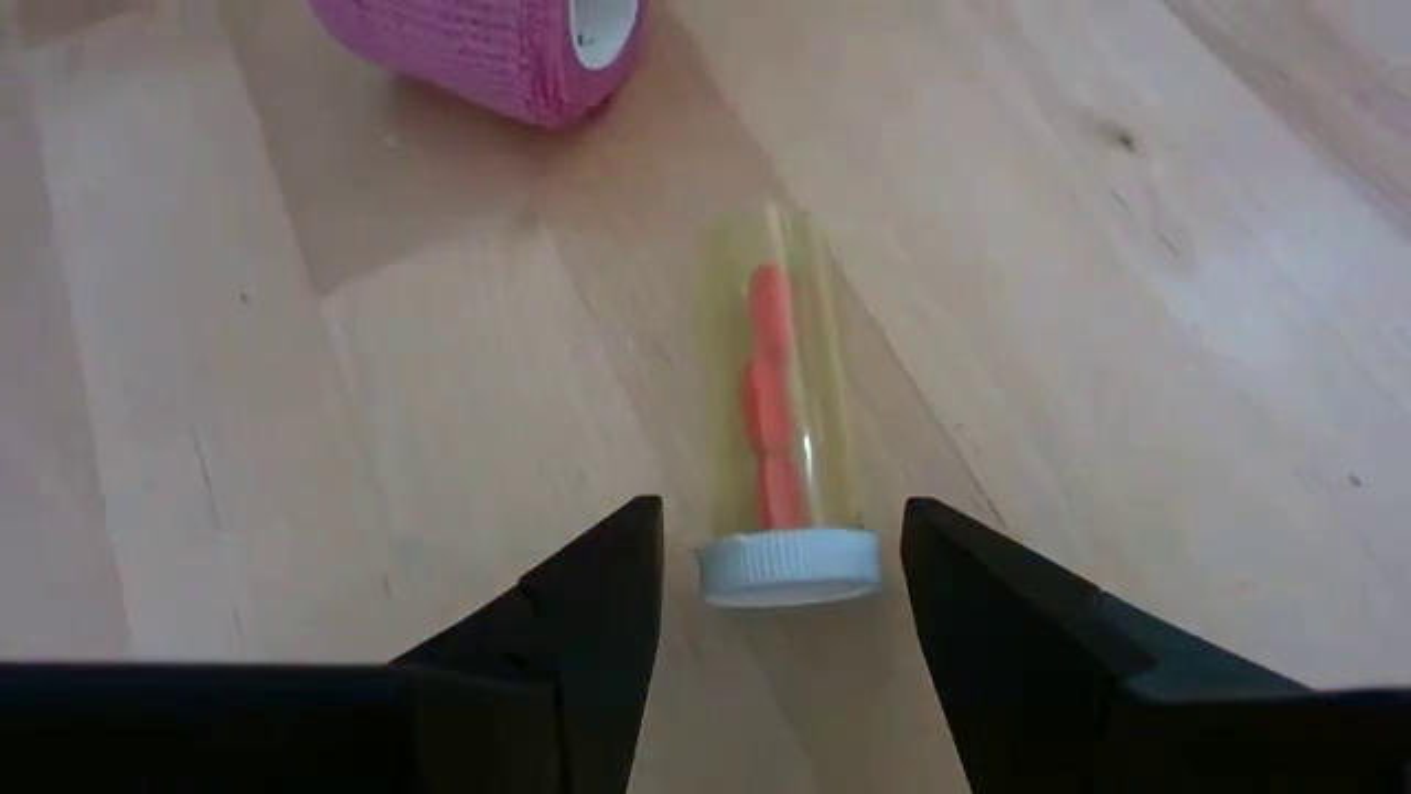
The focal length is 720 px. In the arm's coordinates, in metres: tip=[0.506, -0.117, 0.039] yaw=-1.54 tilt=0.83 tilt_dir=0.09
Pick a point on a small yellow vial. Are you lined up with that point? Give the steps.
Small yellow vial: at (790, 552)
Going straight down, the gripper lands at: (777, 528)
Error right in the picture ~ 0.002 m
Error up in the picture ~ -0.006 m
Picture right, in the arm's axes = (cos(yaw), sin(yaw)) = (cos(-1.54), sin(-1.54)) = (0.031, -1.000)
Picture up, in the arm's axes = (-sin(yaw), cos(yaw)) = (1.000, 0.031)
Move = error right * picture right + error up * picture up = 0.002 * (0.031, -1.000) + (-0.006) * (1.000, 0.031) = (-0.006, -0.002) m
Goal = tip + move = (0.506, -0.117) + (-0.006, -0.002) = (0.500, -0.119) m
Length of the move = sqrt((-0.006)**2 + (-0.002)**2) = 0.006 m
Lined up (within 0.02 m)? 0.006 < 0.02, so yes
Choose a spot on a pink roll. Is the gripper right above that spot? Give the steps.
Pink roll: at (532, 56)
Going straight down, the gripper lands at: (777, 528)
Error right in the picture ~ -0.040 m
Error up in the picture ~ 0.082 m
Picture right, in the arm's axes = (cos(yaw), sin(yaw)) = (cos(-1.54), sin(-1.54)) = (0.031, -1.000)
Picture up, in the arm's axes = (-sin(yaw), cos(yaw)) = (1.000, 0.031)
Move = error right * picture right + error up * picture up = -0.040 * (0.031, -1.000) + 0.082 * (1.000, 0.031) = (0.081, 0.043) m
Goal = tip + move = (0.506, -0.117) + (0.081, 0.043) = (0.587, -0.074) m
Length of the move = sqrt(0.081**2 + 0.043**2) = 0.092 m
Lined up (within 0.02 m)? 0.092 >= 0.02, so no
